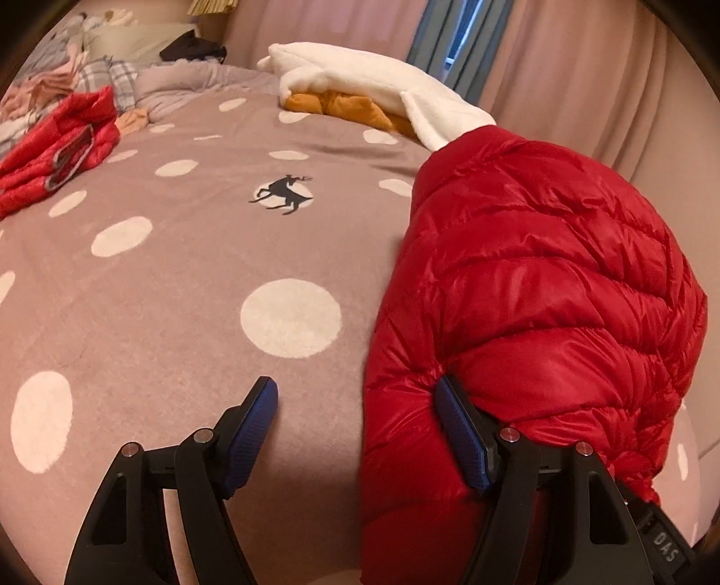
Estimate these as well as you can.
Input: What's the camera's distance to the spotted bedspread near x=180, y=280?
Output: 0.167m
Input: Tell me the depth offset from the spot at pixel x=571, y=347 to the spot at pixel x=141, y=199.
Output: 0.153m
Input: In three-dimensional space, how far apart are the spotted bedspread near x=180, y=280 and the spot at pixel x=141, y=199?
Output: 0.170m
Input: Give me the range from the camera to the spot at pixel x=173, y=498.
Output: 0.080m
Input: Determine whether the spot at pixel x=274, y=324 is positioned at a distance of less than 0.3m from the camera. (yes/no)
Output: yes
